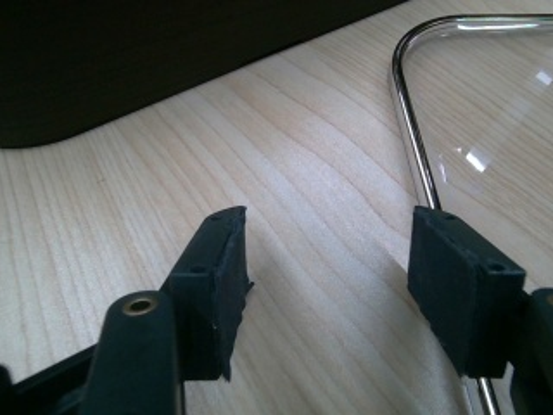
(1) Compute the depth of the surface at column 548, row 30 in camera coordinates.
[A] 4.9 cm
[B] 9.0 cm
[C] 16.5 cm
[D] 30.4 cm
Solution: C
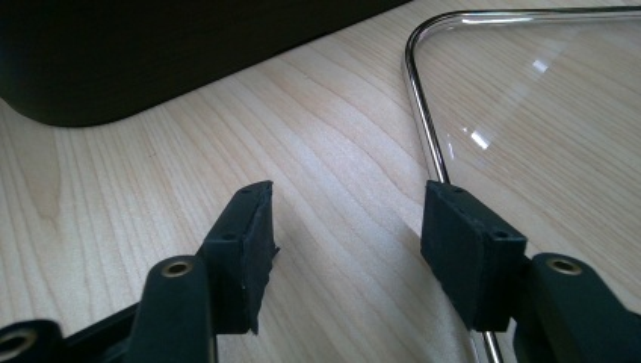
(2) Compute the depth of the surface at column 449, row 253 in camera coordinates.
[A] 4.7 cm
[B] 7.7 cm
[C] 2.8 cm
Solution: B
